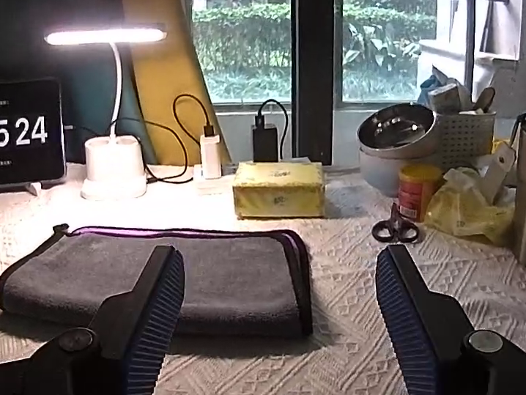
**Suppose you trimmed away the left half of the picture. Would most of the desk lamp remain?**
No

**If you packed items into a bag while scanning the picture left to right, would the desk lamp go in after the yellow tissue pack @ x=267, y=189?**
No

